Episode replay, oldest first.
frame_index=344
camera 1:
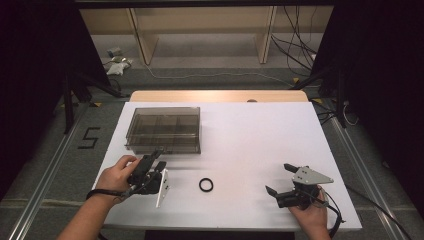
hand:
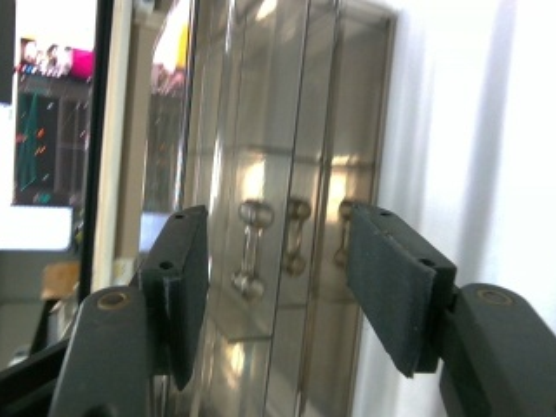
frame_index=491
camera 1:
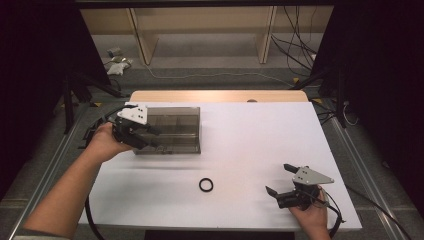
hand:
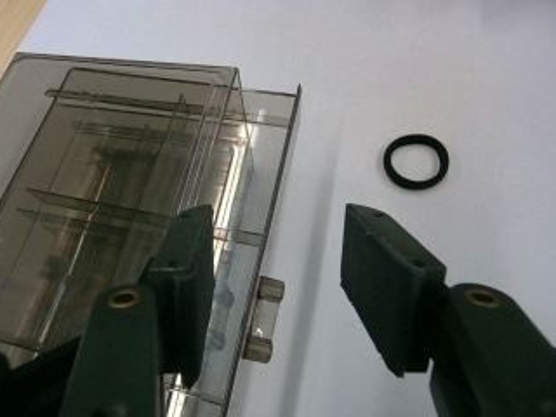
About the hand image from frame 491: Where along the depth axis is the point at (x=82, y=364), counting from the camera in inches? 2.1 inches
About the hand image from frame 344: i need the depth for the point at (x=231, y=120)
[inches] 6.5 inches
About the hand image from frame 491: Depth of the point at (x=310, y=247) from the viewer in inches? 10.3 inches
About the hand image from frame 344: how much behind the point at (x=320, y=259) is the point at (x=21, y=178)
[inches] 48.5 inches
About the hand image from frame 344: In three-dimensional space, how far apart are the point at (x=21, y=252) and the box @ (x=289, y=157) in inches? 146.6 inches
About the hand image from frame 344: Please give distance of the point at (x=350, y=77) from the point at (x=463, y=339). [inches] 5.9 inches
